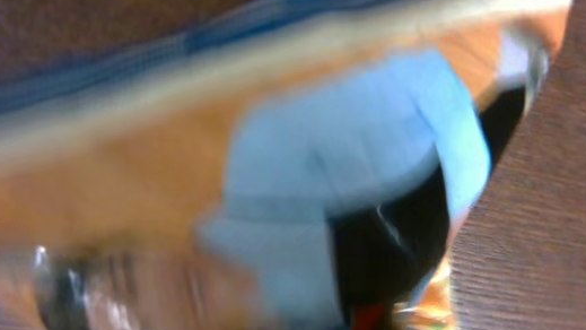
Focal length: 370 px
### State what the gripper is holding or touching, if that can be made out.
The photo is too blurry to tell whether the gripper is holding or touching anything.

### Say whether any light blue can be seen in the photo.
Yes, it can.

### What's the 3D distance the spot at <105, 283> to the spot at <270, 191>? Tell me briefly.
47 millimetres

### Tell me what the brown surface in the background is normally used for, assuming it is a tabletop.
A tabletop is normally used for putting things on, or for working or eating at.

